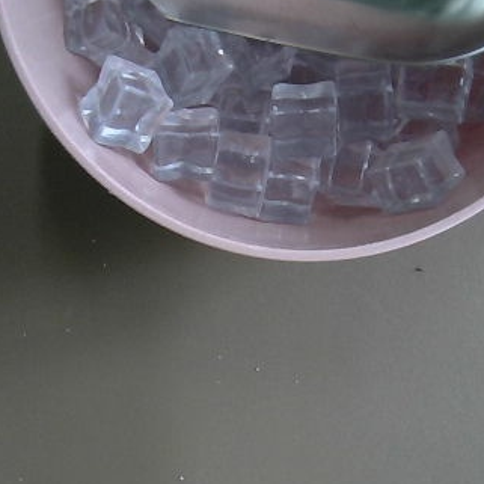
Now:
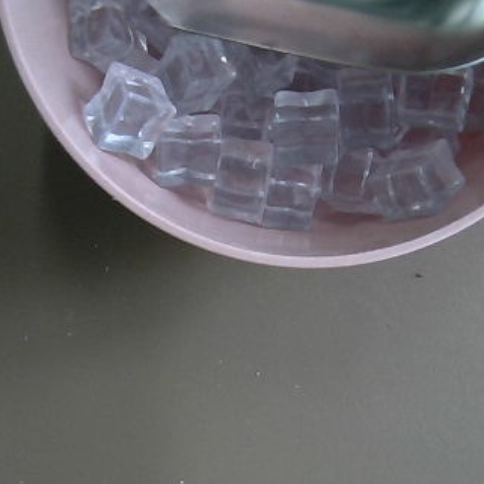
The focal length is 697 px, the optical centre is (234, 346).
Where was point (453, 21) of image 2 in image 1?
[452, 11]
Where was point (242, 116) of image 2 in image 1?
[239, 109]
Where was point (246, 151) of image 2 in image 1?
[244, 144]
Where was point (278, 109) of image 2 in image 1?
[276, 101]
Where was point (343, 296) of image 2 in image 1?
[342, 290]
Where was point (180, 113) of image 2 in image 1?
[177, 107]
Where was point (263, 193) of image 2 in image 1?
[261, 187]
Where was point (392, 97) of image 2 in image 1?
[391, 89]
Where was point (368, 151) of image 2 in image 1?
[367, 144]
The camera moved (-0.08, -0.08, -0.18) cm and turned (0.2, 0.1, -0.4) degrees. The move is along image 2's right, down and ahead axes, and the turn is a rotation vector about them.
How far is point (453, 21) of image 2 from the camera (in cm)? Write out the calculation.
Same point in image 1: (452, 11)
Lens distortion: small
Corrected for the turn = (452, 11) rotated by (-0.2, -0.1, 0.4) degrees = (453, 16)
Shift in y = 16 − 21 = -5 px, too small to triangulate
Estimated depth ≈ 21.3 cm
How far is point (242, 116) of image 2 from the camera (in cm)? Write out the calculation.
Same point in image 1: (239, 109)
Lens distortion: small
Corrected for the turn = (239, 109) rotated by (-0.2, -0.1, 0.4) degrees = (239, 112)
Shift in y = 112 − 116 = -4 px, too small to triangulate
Estimated depth ≈ 26.1 cm
